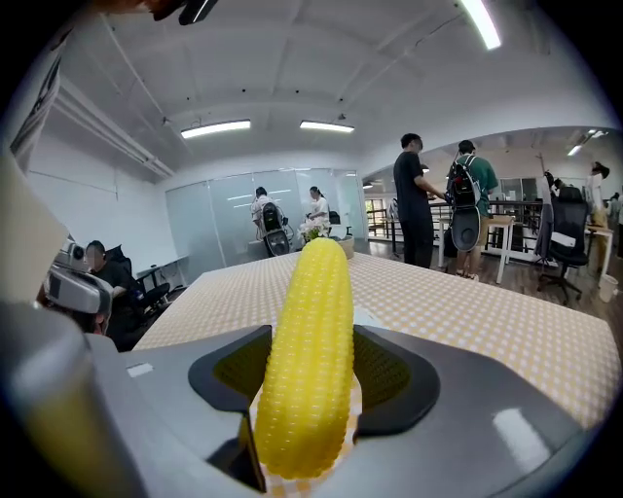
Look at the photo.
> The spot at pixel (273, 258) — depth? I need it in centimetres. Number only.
86.6
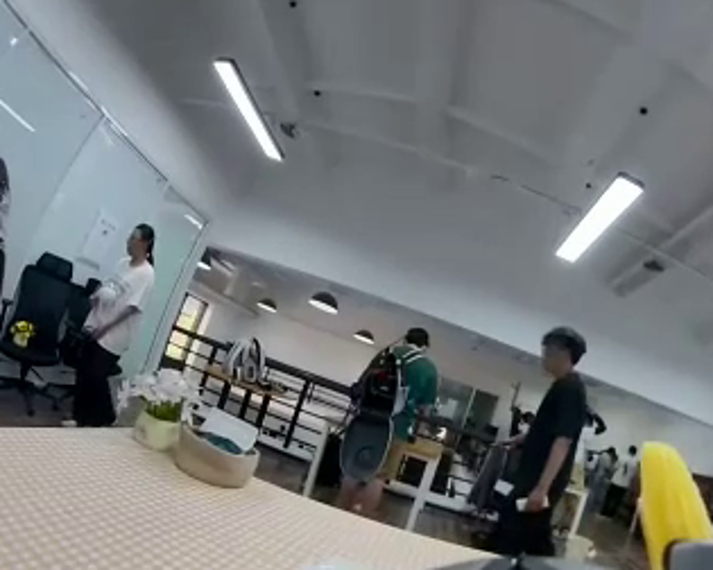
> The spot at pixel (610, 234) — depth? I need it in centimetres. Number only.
315.4
